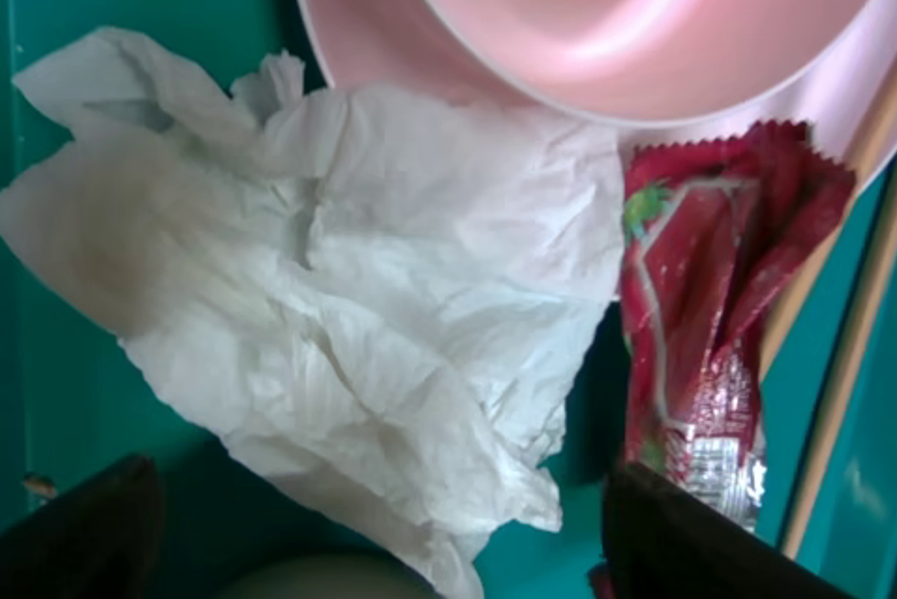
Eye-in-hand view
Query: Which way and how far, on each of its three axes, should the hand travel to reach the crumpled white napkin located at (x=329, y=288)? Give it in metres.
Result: 0.012 m to the left, 0.006 m up and 0.054 m forward, relative to the hand.
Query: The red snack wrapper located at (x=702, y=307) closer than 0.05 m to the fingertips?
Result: no
